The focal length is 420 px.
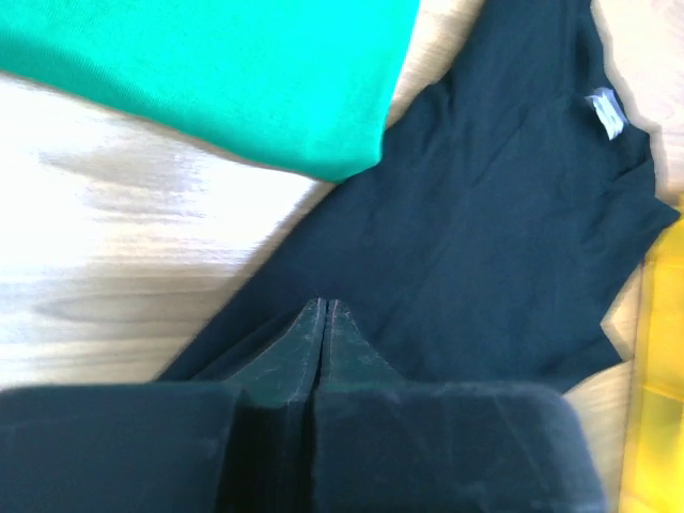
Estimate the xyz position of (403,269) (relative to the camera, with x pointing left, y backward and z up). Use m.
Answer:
(-0.034, -0.243, -0.004)

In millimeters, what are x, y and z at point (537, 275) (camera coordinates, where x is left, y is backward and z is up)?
(-143, -310, -9)

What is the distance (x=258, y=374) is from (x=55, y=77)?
13.4cm

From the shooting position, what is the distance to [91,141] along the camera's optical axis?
0.168m

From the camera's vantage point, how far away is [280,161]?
19.0cm

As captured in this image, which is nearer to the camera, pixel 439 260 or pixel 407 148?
pixel 407 148

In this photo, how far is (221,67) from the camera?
16.0 centimetres

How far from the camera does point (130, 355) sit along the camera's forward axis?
0.188 m

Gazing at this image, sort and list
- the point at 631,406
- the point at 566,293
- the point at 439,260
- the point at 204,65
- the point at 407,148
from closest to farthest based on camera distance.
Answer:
1. the point at 204,65
2. the point at 407,148
3. the point at 439,260
4. the point at 566,293
5. the point at 631,406

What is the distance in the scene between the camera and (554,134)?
0.298 m

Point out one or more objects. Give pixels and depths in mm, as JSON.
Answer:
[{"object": "green shirt", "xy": [214, 75], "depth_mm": 160}]

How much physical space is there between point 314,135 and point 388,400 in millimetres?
166

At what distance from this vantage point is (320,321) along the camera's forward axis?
0.387ft

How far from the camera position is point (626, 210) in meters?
0.339

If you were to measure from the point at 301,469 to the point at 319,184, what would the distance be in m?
0.174

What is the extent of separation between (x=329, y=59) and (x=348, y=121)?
27 mm

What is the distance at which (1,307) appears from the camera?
0.162 meters

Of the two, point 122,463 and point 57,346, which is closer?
point 122,463
